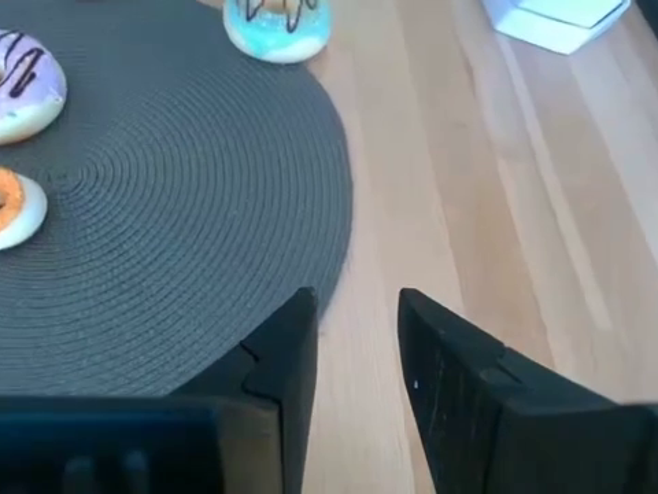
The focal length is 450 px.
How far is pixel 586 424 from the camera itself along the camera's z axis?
0.043m

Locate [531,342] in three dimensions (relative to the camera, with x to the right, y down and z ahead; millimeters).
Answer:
(120, 56, 267)

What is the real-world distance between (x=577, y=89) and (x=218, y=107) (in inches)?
11.51

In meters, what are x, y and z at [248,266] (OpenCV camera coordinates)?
(-0.048, 0.012, 0.267)

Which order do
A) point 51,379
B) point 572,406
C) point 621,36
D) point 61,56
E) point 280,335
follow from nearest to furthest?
point 572,406, point 280,335, point 51,379, point 61,56, point 621,36

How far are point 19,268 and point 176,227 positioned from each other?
9.0 centimetres

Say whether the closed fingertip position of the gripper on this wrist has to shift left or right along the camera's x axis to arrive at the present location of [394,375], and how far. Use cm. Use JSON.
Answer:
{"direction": "right", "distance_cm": 2.9}

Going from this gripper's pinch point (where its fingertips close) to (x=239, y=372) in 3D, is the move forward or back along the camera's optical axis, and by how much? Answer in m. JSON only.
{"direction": "back", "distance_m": 0.042}

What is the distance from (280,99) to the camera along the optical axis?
33.1 centimetres

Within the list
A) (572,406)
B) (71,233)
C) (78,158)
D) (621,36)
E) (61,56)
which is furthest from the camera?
(621,36)

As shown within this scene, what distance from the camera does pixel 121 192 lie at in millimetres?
281

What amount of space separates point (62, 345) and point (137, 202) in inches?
3.75

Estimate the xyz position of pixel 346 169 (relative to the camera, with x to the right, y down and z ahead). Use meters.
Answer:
(0.012, -0.053, 0.308)

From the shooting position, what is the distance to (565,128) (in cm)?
35.1

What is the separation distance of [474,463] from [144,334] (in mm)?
215

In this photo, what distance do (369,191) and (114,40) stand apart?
23.4cm

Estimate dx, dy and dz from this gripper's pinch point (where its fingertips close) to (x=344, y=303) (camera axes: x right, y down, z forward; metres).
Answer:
(0.002, 0.015, 0.155)

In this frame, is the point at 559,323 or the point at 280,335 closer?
the point at 280,335

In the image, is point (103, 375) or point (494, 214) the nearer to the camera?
point (103, 375)

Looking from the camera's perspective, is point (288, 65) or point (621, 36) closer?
point (288, 65)

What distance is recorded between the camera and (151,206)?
27.8cm

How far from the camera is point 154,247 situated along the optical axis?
26.6 cm

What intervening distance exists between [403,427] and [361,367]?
3.8 cm

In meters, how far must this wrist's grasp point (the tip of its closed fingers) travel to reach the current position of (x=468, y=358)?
0.041

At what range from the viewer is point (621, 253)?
0.303 metres

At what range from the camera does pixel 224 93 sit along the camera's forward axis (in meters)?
0.327

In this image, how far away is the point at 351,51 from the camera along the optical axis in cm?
36.4
